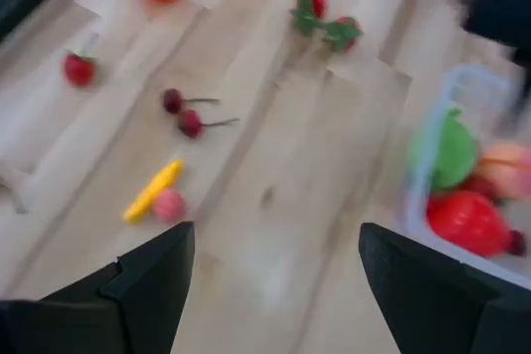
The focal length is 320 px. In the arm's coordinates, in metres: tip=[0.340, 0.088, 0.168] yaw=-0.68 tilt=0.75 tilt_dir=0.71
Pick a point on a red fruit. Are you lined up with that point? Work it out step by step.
Red fruit: pixel (466, 221)
Spot straight below the gripper: (230, 277)
Error right in the image ≈ 0.178 m
Error up in the image ≈ 0.040 m
Image right, in the arm's axes = (cos(yaw), sin(yaw)) = (cos(-0.68), sin(-0.68)) = (0.778, -0.629)
Image up, in the arm's axes = (-sin(yaw), cos(yaw)) = (0.629, 0.778)
Move = error right × image right + error up × image up = 0.178 × (0.778, -0.629) + 0.040 × (0.629, 0.778) = (0.164, -0.081) m
Goal = tip + move = (0.340, 0.088) + (0.164, -0.081) = (0.504, 0.007) m
Distance to move = √(0.164² + (-0.081)²) = 0.183 m
Lined up (within 0.02 m)? 0.183 ≥ 0.02, so no
